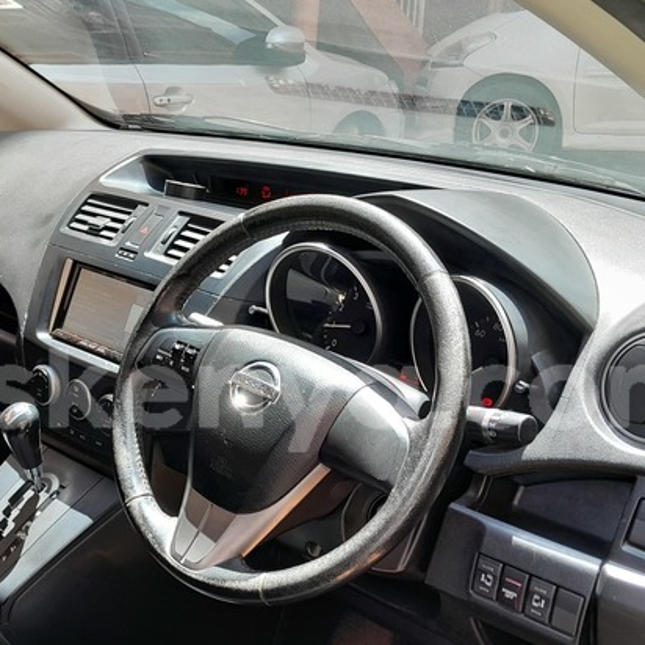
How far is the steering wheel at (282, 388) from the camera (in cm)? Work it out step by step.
Edges: (288, 196), (285, 603)
True size ≈ 37.3 cm
Size in pixels = √((288 − 285)² + (603 − 196)²) = 407 px
Focal length ≈ 980 px
Distance from the camera = focal length × true size ÷ size in pixels = 980 × 37.3 ÷ 407 = 89.8 cm
